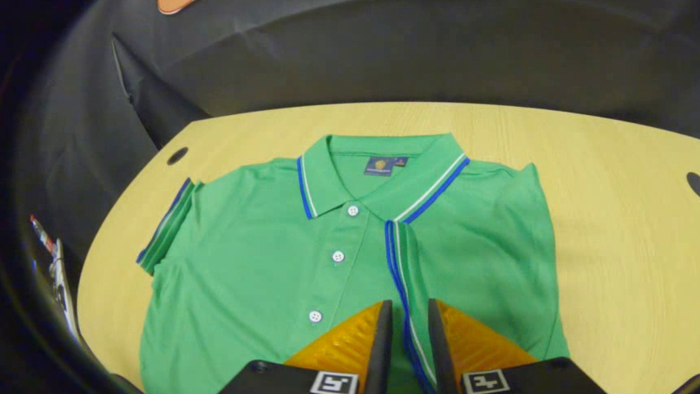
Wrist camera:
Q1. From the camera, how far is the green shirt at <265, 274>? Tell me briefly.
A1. Along the camera's viewing axis, the green shirt at <265, 274> is 20.3 cm out.

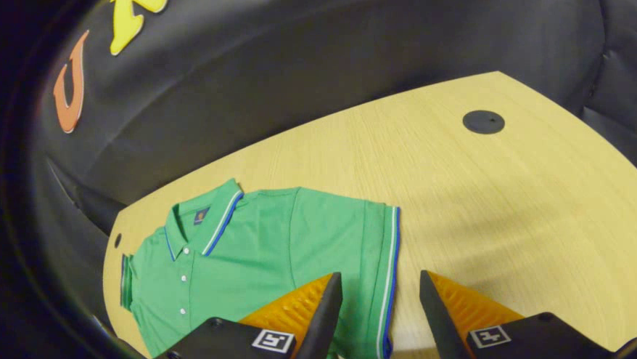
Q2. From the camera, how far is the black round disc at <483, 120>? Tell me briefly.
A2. Along the camera's viewing axis, the black round disc at <483, 120> is 22.8 cm out.

